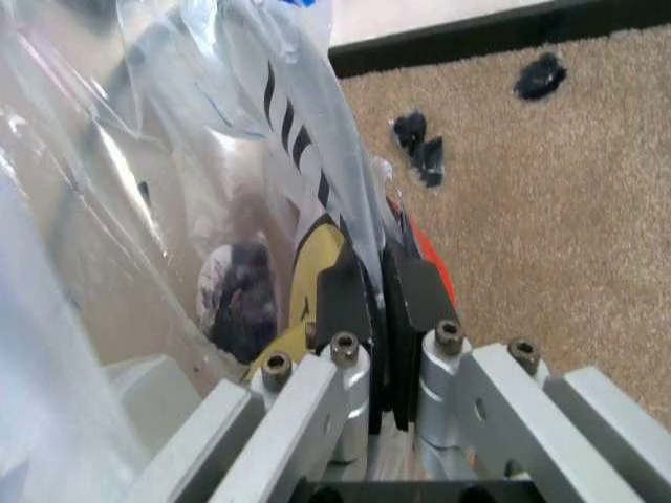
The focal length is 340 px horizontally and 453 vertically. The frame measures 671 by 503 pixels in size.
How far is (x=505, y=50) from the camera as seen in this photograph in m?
0.471

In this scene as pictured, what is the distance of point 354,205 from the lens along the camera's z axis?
0.110 metres

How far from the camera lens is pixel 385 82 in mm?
554

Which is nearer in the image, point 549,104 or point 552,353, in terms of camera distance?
point 552,353

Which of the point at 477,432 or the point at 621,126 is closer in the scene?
the point at 477,432

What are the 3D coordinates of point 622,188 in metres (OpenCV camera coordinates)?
(0.322, -0.055, 0.374)

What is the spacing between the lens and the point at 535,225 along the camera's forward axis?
0.404m

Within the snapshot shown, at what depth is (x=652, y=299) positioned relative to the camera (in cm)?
33.7

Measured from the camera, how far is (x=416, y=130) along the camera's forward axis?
1.647ft

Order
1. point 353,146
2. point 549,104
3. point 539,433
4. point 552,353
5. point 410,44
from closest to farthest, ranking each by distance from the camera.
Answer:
point 539,433, point 353,146, point 552,353, point 549,104, point 410,44

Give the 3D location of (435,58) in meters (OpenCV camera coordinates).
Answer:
(0.156, -0.222, 0.512)

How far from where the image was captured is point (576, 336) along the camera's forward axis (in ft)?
1.170

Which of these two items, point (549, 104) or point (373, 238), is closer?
point (373, 238)

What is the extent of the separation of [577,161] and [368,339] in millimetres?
435

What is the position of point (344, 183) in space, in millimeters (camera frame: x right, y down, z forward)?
(4, -17, 111)

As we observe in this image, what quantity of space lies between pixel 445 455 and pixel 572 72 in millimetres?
485

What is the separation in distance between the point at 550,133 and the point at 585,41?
10.2 cm

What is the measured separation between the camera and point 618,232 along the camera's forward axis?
1.198 ft

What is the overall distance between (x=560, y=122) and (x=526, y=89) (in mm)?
55

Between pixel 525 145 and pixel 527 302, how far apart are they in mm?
155

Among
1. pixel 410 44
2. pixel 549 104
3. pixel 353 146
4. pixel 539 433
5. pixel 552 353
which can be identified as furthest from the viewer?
pixel 410 44

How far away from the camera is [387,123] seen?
1.752 feet

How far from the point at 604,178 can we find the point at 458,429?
0.423m
